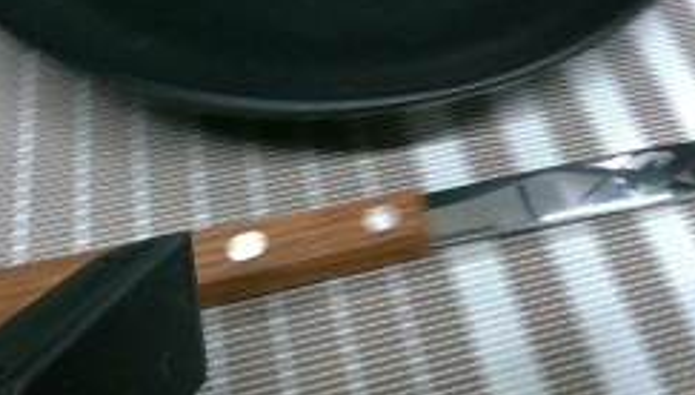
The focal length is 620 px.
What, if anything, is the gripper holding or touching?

The gripper doesn't appear to be holding anything, though its dark finger overlaps part of the wooden handle in view.

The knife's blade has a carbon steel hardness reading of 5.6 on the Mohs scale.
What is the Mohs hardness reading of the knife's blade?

5.6 on the Mohs scale

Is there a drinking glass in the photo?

No, there isn't.

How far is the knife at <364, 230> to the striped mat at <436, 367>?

About 0.031 meters.

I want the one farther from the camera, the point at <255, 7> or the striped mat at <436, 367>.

That's the point at <255, 7>.

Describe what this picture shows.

A knife with a riveted wooden handle lies on a striped woven mat below the edge of a round black dish, with a dark gripper finger at the lower left.

